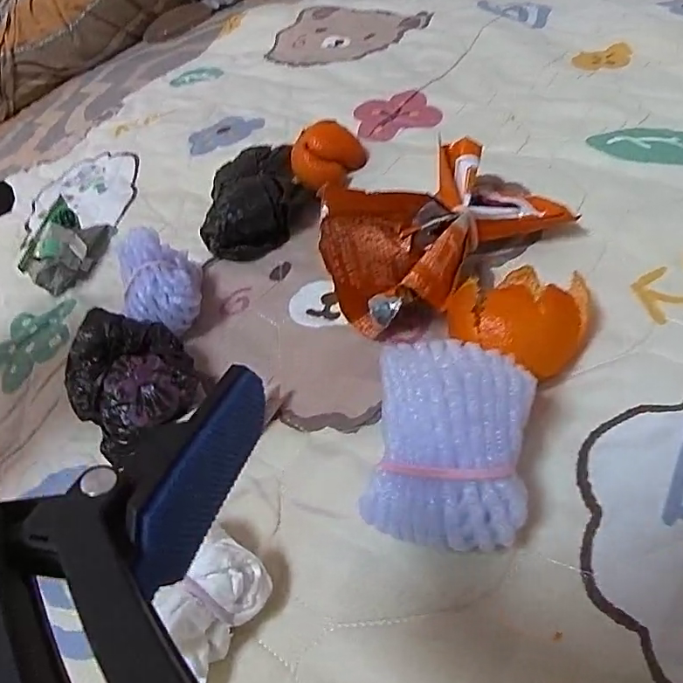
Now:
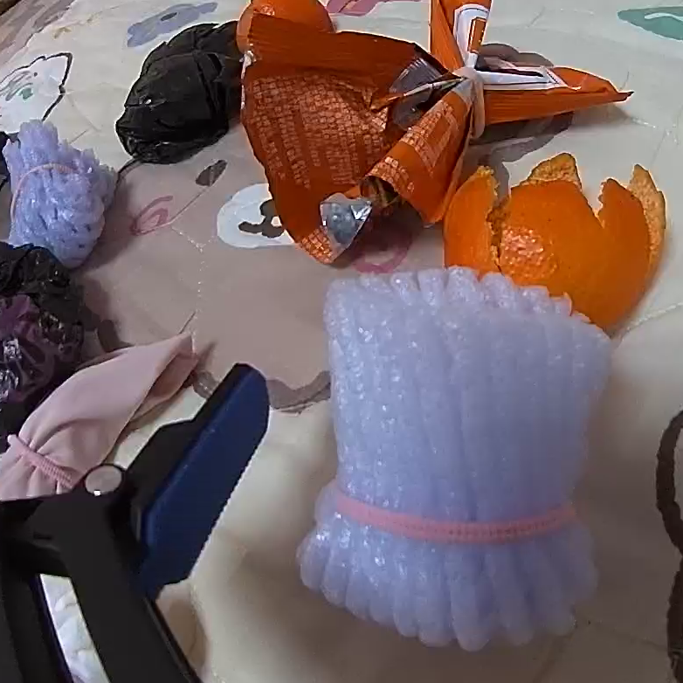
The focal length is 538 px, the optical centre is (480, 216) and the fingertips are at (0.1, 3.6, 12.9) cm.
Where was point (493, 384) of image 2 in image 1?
[466, 395]
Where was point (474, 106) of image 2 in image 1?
[469, 232]
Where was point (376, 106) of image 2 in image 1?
[403, 235]
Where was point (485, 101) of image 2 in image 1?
[477, 227]
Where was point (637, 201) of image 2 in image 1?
[570, 297]
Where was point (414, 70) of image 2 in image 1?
[427, 208]
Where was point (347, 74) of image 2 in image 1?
[383, 214]
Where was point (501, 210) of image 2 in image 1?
[481, 304]
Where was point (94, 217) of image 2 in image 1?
[196, 302]
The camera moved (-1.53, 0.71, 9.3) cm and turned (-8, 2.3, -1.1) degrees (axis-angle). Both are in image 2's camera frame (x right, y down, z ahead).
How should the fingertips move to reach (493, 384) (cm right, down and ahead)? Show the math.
Match in image 1: (466, 395)
Lens distortion: too large to triangulate
Estimated depth ~ 9.0 cm
Right of the camera = (x - centre x) * depth / focal length = (493 - 480) * 9.0 / 538 = 0.2 cm
Down from the camera = (y - centre y) * depth / focal length = (384 - 216) * 9.0 / 538 = 2.8 cm
From the fingertips = (right, down, depth) - fingertips = (0.2, 2.8, 9.0) - (0.1, 3.6, 12.9) = (0.1, -0.8, -3.9) cm
Is that point where the fingertips would close? maybe
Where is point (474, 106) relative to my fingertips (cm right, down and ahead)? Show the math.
Match in image 1: (469, 232)
Lens distortion: small
Without the rotation = (469, 232) rotated by (8, -2.3, 1.1) degrees = (448, 156)
Disparity in y = 156 - 106 = 50 px
Pixels from centre = 156 - 216 = -60 px
Depth = (focal length * move down - pixels from centre * move ahead) / disparity = (538 * 0.71 - (-60) * 9.3) / 50 = (381.98 - (-558)) / 50 = 939.98 / 50 = 18.8 cm
Right of the camera = (x - centre x) * depth / focal length = (474 - 480) * 18.8 / 538 = -0.2 cm
Down from the camera = (y - centre y) * depth / focal length = (106 - 216) * 18.8 / 538 = -3.8 cm
From the fingertips = (right, down, depth) - fingertips = (-0.2, -3.8, 18.8) - (0.1, 3.6, 12.9) = (-0.3, -7.4, 5.9) cm
Is that point where the fingertips would close? no
